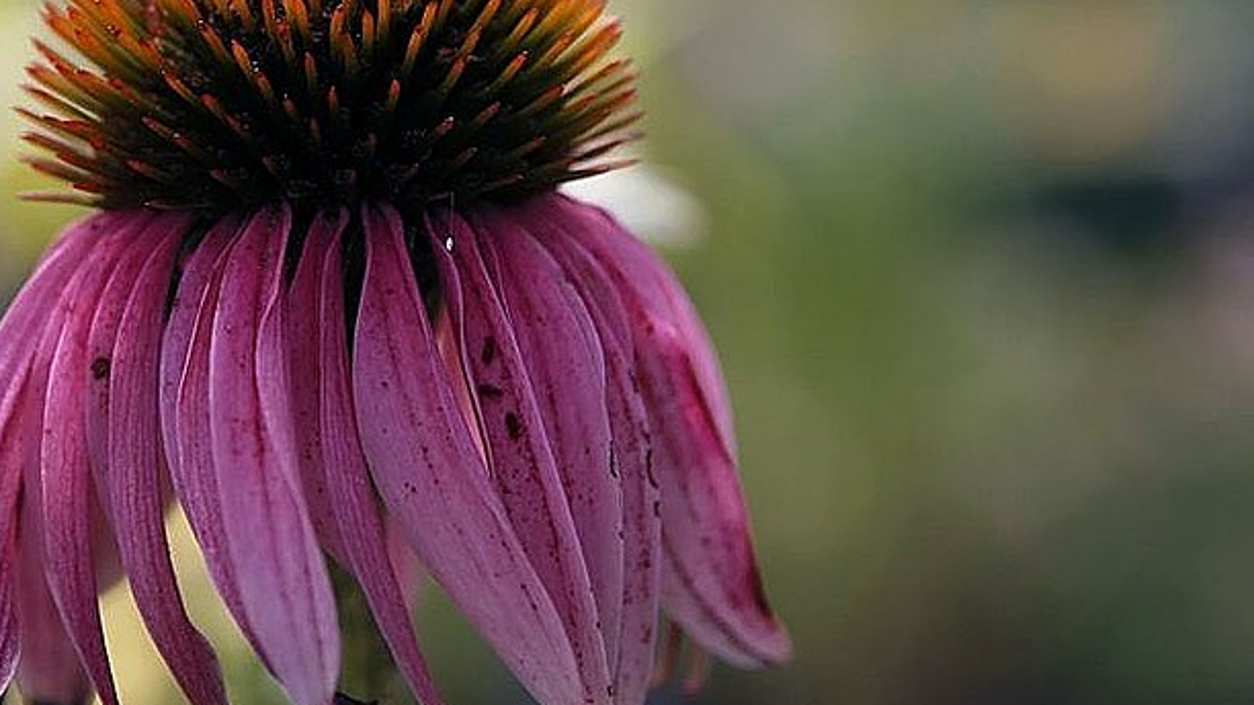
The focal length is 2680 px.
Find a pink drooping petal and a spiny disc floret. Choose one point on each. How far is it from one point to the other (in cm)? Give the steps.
Pink drooping petal: pixel (445, 478), depth: about 14.6 cm
Spiny disc floret: pixel (322, 39), depth: about 16.5 cm
Offset in the image plane: about 2.6 cm
Depth offset = 16.5 - 14.6 = 1.9 cm
Straight-line distance = sqrt(offset in the image plane^2 + depth offset^2) = sqrt(2.6^2 + 1.9^2) = 3.2 cm
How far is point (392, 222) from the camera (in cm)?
15.8
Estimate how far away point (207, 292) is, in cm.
15.3
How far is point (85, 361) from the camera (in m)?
0.155
